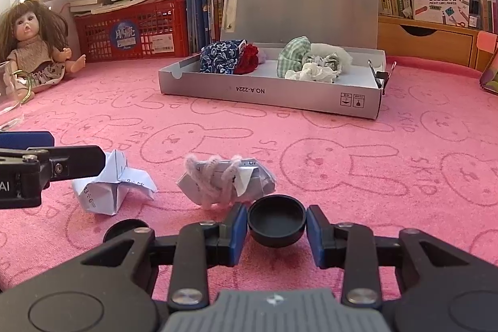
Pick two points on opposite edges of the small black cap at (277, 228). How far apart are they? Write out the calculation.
Physical size ≈ 2.8 cm
Edge pixels: (277, 194), (277, 248)
Apparent size = 248 - 194 = 54 px
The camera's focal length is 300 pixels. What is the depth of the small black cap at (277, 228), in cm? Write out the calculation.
Distance from the camera = focal length * physical size / apparent size = 300 * 2.8 / 54 = 15.6 cm
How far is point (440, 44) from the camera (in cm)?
49.5
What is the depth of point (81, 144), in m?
0.278
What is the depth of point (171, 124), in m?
0.313
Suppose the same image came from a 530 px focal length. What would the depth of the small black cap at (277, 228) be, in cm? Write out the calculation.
Distance from the camera = focal length * physical size / apparent size = 530 * 2.8 / 54 = 27.5 cm
